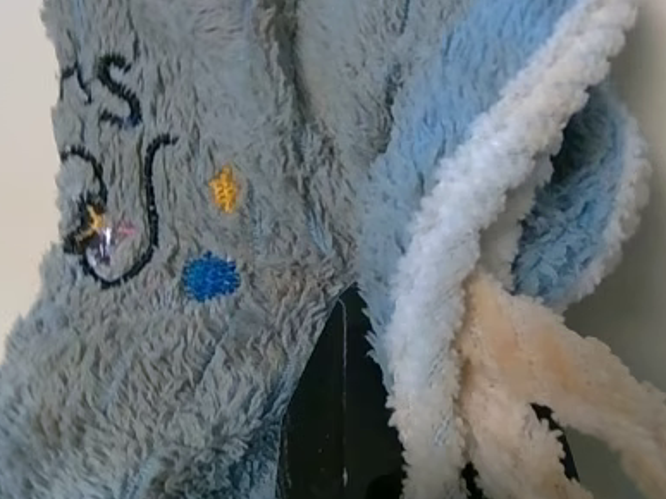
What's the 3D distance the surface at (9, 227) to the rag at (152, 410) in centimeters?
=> Close to 6.3 cm.
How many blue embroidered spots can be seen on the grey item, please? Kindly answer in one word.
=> One
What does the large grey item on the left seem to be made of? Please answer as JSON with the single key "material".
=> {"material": "plush fabric"}
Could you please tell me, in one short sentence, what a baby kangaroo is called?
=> A baby kangaroo is called a joey.
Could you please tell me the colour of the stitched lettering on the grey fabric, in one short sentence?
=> The stitched lettering is black.
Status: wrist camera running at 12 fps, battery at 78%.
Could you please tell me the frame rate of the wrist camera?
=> 12 fps
